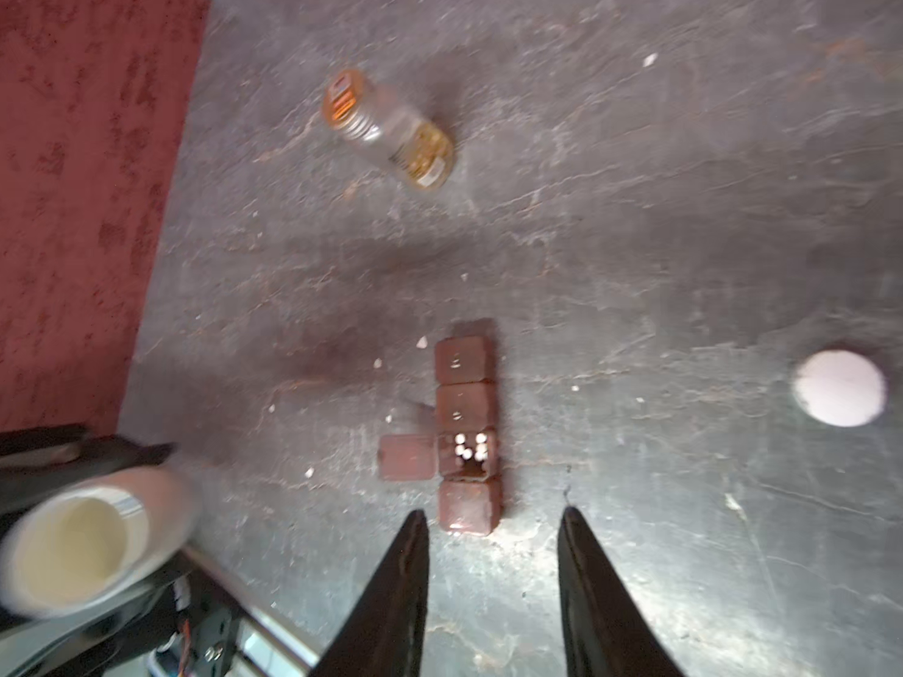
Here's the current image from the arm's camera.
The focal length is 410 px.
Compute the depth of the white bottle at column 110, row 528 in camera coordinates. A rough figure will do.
4 inches.
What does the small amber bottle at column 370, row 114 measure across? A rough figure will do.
Around 2 inches, I'd say.
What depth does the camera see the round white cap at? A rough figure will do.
Approximately 7 inches.
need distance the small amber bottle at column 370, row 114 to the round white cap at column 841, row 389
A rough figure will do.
approx 11 inches
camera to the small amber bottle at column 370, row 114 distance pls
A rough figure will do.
Maybe 10 inches.
